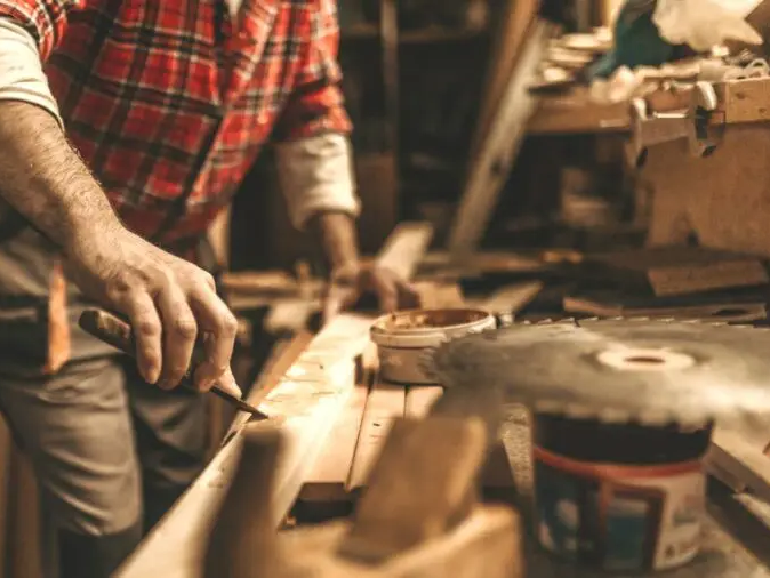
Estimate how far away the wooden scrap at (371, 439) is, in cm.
115.9
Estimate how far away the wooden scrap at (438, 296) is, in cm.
200.2
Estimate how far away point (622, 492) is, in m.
0.77
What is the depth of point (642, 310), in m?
1.56
